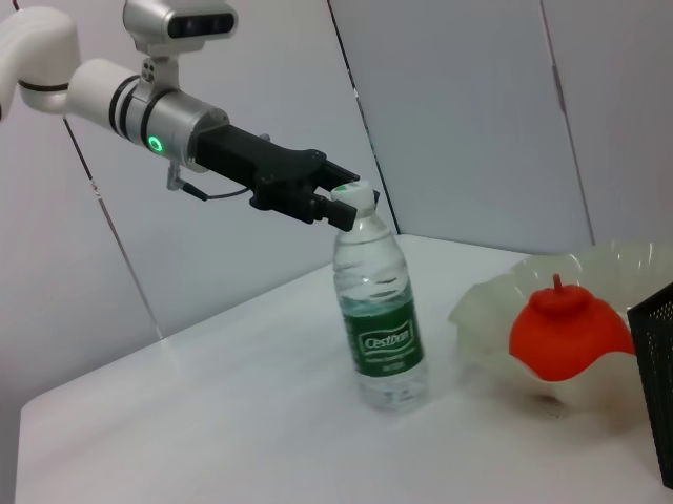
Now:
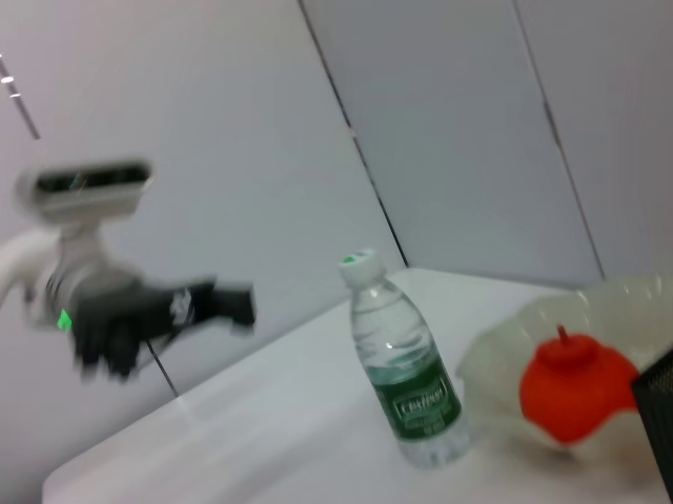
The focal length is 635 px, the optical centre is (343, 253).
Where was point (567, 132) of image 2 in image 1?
[574, 99]
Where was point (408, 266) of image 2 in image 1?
[400, 232]
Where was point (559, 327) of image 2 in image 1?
[555, 276]
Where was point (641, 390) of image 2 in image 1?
[641, 319]
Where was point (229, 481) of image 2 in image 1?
[215, 414]
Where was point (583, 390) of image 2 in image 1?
[572, 335]
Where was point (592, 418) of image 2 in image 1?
[579, 362]
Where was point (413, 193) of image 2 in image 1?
[413, 158]
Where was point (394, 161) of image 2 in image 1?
[397, 124]
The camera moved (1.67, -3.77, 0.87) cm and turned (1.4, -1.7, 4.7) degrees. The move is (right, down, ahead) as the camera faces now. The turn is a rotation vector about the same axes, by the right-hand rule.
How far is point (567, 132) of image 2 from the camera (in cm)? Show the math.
In image 1: (574, 99)
Lens distortion: small
Corrected for the turn = (574, 99) rotated by (-1.4, 1.7, -4.7) degrees = (581, 94)
Parallax in y = 94 − 132 = -38 px
Pixels from centre = 94 − 253 = -159 px
Depth = (focal length × move down − pixels from centre × move ahead) / parallax = (635 × (-3.77) − (-159) × 0.87) / (-38) = (-2393.95 − (-138.33)) / (-38) = -2255.62 / (-38) = 59.4 cm
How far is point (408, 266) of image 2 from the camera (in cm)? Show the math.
In image 1: (400, 232)
Lens distortion: small
Corrected for the turn = (400, 232) rotated by (-1.4, 1.7, -4.7) degrees = (418, 242)
Parallax in y = 242 − 266 = -24 px
Pixels from centre = 242 − 253 = -11 px
Depth = (focal length × move down − pixels from centre × move ahead) / parallax = (635 × (-3.77) − (-11) × 0.87) / (-24) = (-2393.95 − (-9.57)) / (-24) = -2384.38 / (-24) = 99.3 cm
